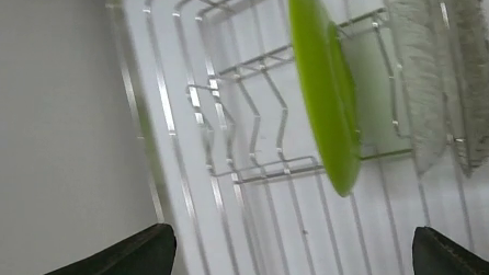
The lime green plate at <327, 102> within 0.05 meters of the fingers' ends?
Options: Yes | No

No

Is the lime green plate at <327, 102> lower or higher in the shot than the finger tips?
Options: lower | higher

higher

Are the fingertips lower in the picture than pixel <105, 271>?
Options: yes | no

no

